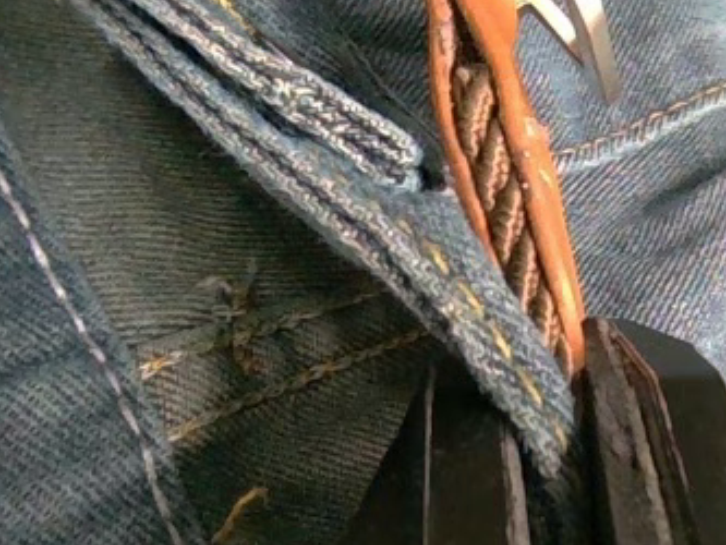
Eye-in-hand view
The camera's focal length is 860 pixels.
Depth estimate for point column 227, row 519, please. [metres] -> 0.091 m
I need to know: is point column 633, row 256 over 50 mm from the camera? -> yes
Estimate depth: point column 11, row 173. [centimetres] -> 10.0 cm
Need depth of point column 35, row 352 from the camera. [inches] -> 3.8 in
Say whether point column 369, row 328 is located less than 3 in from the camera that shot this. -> no
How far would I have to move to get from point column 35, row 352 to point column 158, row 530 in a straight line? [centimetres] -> 2.3 cm
